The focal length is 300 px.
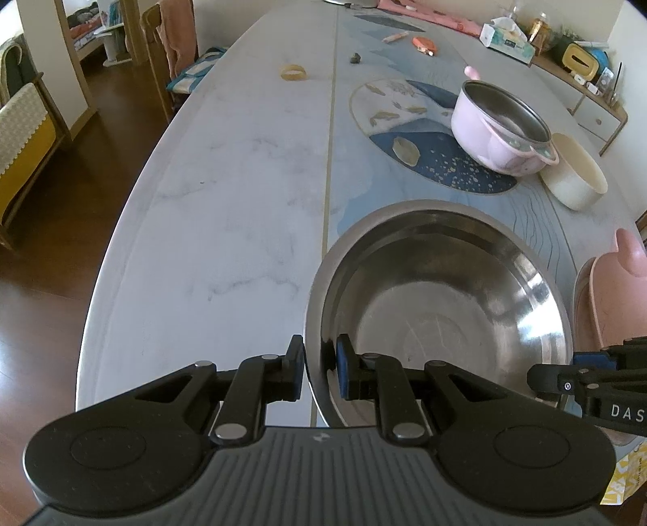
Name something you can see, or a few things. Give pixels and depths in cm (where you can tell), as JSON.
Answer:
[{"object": "pink pot", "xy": [500, 129], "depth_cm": 24.3}, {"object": "cream bowl", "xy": [574, 174]}, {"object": "table", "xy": [226, 210], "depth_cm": 24.7}]

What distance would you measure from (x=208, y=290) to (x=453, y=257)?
0.583 ft

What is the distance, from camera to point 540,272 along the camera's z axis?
0.17m

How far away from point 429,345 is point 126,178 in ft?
5.08

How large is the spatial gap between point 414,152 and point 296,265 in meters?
0.19

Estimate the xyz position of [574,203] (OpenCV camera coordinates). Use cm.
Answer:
(33.2, -8.5, 28.4)

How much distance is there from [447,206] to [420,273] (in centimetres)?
5.0

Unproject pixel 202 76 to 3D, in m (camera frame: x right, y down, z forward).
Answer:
(-0.377, -0.621, 0.778)

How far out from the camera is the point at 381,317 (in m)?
0.19

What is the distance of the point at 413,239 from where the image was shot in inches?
7.52

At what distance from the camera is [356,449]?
0.06 m

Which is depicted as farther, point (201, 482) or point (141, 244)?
point (141, 244)

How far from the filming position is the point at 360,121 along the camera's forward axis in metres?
0.32

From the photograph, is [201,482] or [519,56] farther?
[519,56]

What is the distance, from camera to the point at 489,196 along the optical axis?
0.949 feet

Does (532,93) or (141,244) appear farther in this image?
(532,93)

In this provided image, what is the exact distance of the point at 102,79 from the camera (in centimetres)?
176.0

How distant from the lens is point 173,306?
0.669 ft
